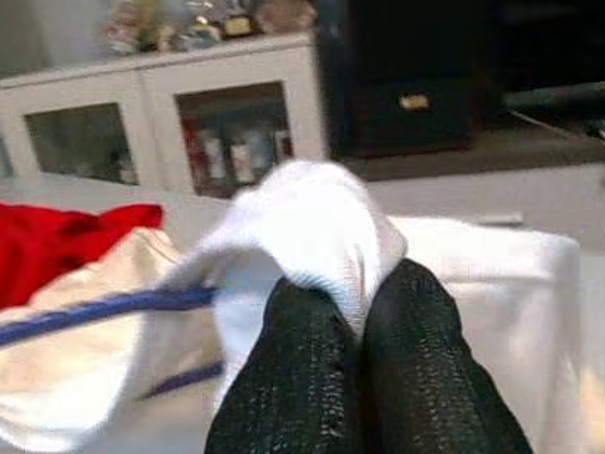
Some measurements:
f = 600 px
Prompt: What is the direct line distance between pixel column 394, row 342 and pixel column 489, row 305 (millimetres)?
Response: About 59 mm.

Prompt: What's the distance to pixel column 394, row 342 from the camera position (millimetres)?
Response: About 71 mm.

Prompt: Tell me which of pixel column 489, row 305 and pixel column 101, row 221 sits nearer to the lens.
Response: Pixel column 489, row 305.

Prompt: What's the range from the camera to pixel column 391, row 385 (millimetres)?
Response: About 67 mm.

